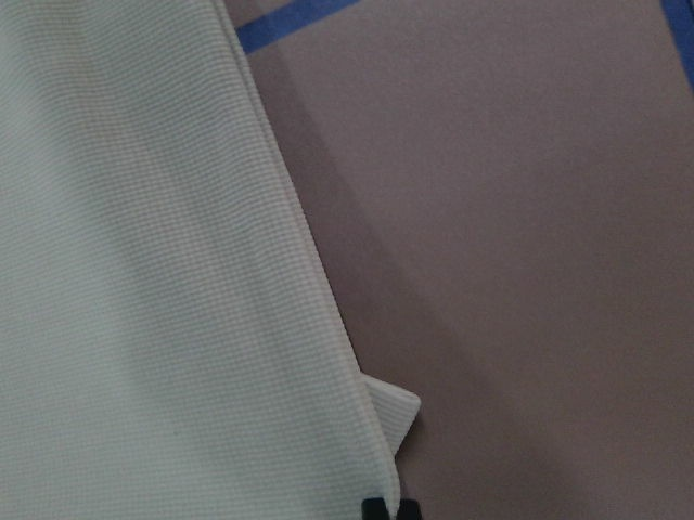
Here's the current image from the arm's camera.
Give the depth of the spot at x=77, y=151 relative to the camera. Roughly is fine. Roughly 181 mm.
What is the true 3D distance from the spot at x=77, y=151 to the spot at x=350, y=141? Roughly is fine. Roughly 99 mm.
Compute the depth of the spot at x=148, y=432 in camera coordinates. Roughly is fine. Roughly 184 mm.
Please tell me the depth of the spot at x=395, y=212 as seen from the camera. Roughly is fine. Roughly 172 mm.
